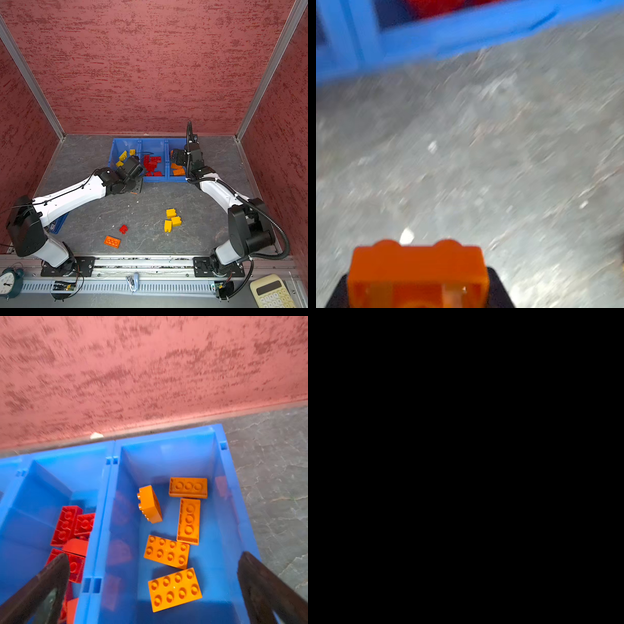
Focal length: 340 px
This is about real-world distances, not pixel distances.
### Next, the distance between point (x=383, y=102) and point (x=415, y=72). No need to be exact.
Estimated: 30 mm.

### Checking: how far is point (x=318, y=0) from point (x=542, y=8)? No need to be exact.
My estimate is 122 mm.

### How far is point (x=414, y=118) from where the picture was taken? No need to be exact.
It's about 235 mm away.

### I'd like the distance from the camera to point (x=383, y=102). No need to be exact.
Depth: 229 mm.

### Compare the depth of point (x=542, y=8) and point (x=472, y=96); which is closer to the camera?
Point (x=542, y=8) is closest.

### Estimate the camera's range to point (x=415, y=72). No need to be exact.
Maybe 233 mm.

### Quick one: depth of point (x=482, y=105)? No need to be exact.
About 245 mm.

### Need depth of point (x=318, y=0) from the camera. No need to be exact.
It's 133 mm away.

